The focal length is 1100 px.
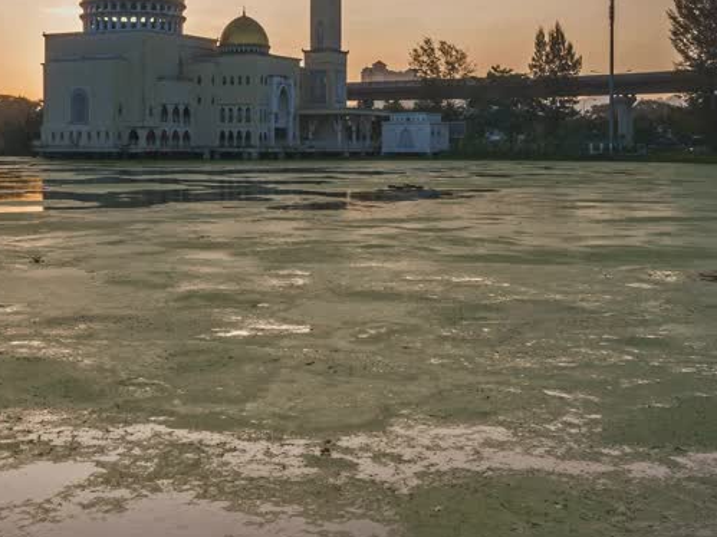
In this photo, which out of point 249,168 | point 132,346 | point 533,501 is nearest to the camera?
point 533,501

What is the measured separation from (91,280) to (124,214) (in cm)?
1365

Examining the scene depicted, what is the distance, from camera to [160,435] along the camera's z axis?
7359mm

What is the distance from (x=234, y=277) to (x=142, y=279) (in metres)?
1.26

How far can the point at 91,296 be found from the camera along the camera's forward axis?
44.7 feet

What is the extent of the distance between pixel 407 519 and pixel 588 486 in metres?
1.16

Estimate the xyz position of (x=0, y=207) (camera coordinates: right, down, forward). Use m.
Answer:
(-10.08, -1.72, 31.22)

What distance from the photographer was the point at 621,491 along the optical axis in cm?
613

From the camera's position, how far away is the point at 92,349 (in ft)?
33.7

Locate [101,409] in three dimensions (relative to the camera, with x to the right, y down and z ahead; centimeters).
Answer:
(-187, 103, 806)

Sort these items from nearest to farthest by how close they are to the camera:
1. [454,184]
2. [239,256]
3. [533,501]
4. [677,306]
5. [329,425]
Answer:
[533,501] < [329,425] < [677,306] < [239,256] < [454,184]

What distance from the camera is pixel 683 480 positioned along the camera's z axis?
633 cm

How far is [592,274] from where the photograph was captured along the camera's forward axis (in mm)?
15696

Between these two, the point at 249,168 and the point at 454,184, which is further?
the point at 249,168

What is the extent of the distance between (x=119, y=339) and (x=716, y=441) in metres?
5.91

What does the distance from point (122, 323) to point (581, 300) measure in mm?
5366

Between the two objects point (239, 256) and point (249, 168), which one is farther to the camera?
point (249, 168)

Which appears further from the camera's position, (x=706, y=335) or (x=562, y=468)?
(x=706, y=335)

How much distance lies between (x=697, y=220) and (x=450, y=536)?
22827 mm

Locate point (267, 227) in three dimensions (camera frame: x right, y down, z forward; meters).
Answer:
(-1.98, -0.90, 24.18)

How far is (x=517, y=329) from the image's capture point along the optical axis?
11.2 metres

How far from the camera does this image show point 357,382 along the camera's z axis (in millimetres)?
8877

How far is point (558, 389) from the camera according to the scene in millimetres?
8592
